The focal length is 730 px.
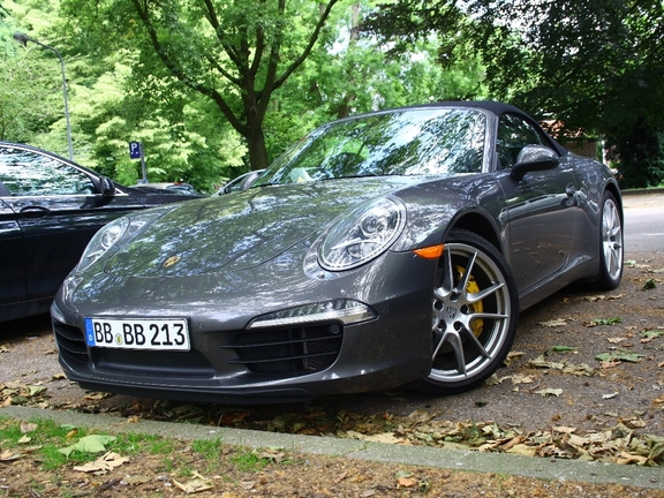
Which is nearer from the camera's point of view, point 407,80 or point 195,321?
point 195,321

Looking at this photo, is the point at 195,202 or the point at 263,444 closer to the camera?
the point at 263,444

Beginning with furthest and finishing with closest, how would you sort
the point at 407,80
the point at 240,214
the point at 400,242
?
the point at 407,80 → the point at 240,214 → the point at 400,242

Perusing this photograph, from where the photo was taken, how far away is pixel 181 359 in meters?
2.74

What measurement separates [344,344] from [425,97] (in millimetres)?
29268

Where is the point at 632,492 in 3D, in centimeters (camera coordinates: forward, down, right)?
(196, 66, 82)

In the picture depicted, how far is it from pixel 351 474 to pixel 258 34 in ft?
59.4

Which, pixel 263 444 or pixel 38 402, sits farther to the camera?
pixel 38 402

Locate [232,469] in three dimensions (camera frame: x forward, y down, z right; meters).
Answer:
(2.34, 0.71, -0.32)

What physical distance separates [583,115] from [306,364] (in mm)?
18028

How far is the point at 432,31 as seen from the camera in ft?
59.3

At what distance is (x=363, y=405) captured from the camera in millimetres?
3090

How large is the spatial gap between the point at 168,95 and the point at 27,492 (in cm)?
1909

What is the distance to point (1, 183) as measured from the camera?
16.0 feet

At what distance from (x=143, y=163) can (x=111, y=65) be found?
13275mm

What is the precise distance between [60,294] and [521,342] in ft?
7.88

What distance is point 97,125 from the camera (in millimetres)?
34376

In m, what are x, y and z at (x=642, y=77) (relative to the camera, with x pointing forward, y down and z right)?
(17.57, -4.17, 7.56)

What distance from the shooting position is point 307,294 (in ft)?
8.56

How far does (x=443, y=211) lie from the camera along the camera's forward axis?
300 cm

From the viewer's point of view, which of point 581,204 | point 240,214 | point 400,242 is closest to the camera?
point 400,242

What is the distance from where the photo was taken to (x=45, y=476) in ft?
7.88

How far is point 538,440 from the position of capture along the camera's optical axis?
258 cm
